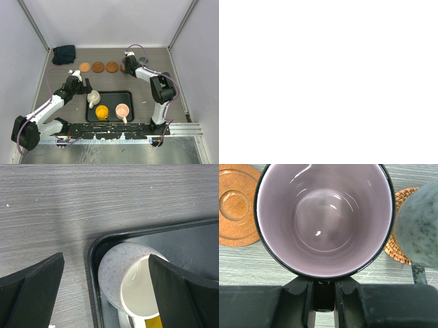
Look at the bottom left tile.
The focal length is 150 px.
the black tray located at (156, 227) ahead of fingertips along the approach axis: 8.5 cm
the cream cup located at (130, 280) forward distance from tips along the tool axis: 2.3 cm
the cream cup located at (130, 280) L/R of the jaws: Right
